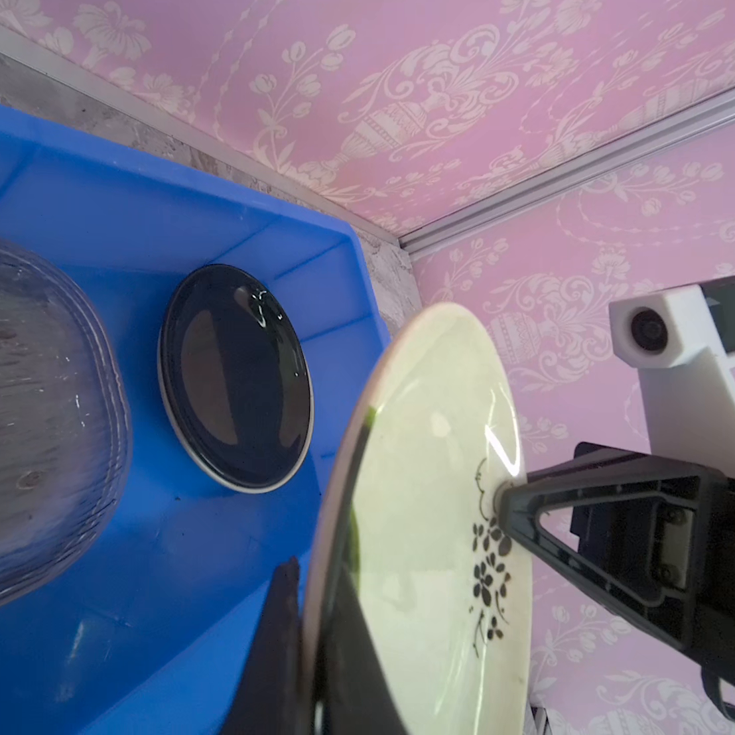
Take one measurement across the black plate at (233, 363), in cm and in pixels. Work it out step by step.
Real span: about 14.7 cm
Edge pixels: (202, 267), (265, 491)
Span in pixels = sqrt((265 - 202)^2 + (491 - 267)^2) = 233 px
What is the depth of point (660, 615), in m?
0.174
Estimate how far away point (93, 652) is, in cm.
21.3
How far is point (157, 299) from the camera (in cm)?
30.3
